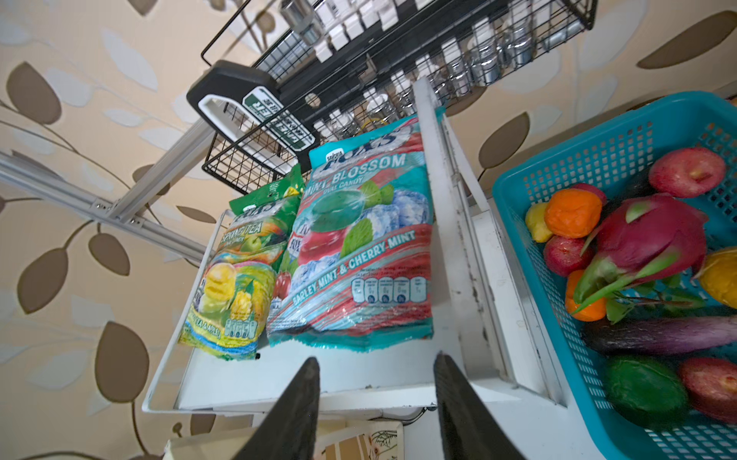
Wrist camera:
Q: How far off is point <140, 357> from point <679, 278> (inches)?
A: 36.1 inches
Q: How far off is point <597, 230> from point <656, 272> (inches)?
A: 2.9 inches
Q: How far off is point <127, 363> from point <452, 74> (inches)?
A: 29.8 inches
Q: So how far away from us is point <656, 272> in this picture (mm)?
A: 284 millimetres
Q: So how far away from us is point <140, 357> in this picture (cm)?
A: 54.4 centimetres
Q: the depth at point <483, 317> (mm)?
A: 98 millimetres
